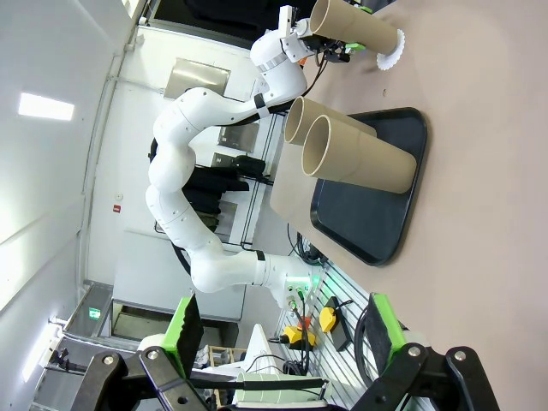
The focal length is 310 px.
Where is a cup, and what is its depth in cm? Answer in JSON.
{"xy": [341, 153], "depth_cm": 38.2}
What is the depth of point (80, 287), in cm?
408.9
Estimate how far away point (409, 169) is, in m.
0.427
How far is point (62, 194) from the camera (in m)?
3.140
